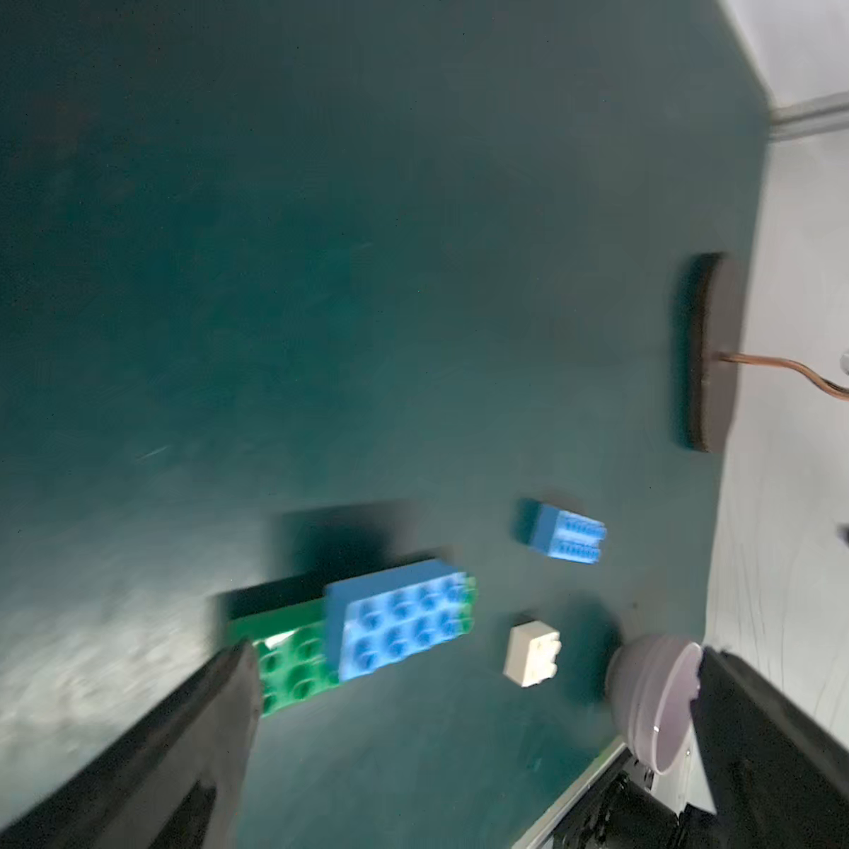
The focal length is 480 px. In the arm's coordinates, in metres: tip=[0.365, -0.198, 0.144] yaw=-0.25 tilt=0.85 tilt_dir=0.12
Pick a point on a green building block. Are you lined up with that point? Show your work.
Green building block: at (285, 632)
Where the gripper would land if it went straight down: (229, 504)
Gap right in the picture ≈ 0.008 m
Gap up in the picture ≈ -0.047 m
Picture right, in the arm's axes = (cos(yaw), sin(yaw)) = (cos(-0.25), sin(-0.25)) = (0.969, -0.247)
Picture up, in the arm's axes = (-sin(yaw), cos(yaw)) = (0.247, 0.969)
Move = gap right · picture right + gap up · picture up = 0.008 · (0.969, -0.247) + (-0.047) · (0.247, 0.969) = (-0.004, -0.048) m
Goal = tip + move = (0.365, -0.198) + (-0.004, -0.048) = (0.361, -0.246) m
Distance to move = √((-0.004)² + (-0.048)²) = 0.048 m
Lined up (within 0.02 m)? 0.048 ≥ 0.02, so no
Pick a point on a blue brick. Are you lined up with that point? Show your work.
Blue brick: at (568, 535)
Where the gripper would land if it went straight down: (229, 504)
Gap right in the picture ≈ 0.217 m
Gap up in the picture ≈ -0.080 m
Picture right, in the arm's axes = (cos(yaw), sin(yaw)) = (cos(-0.25), sin(-0.25)) = (0.969, -0.247)
Picture up, in the arm's axes = (-sin(yaw), cos(yaw)) = (0.247, 0.969)
Move = gap right · picture right + gap up · picture up = 0.217 · (0.969, -0.247) + (-0.080) · (0.247, 0.969) = (0.191, -0.131) m
Goal = tip + move = (0.365, -0.198) + (0.191, -0.131) = (0.556, -0.329) m
Distance to move = √(0.191² + (-0.131)²) = 0.232 m
Lined up (within 0.02 m)? 0.232 ≥ 0.02, so no
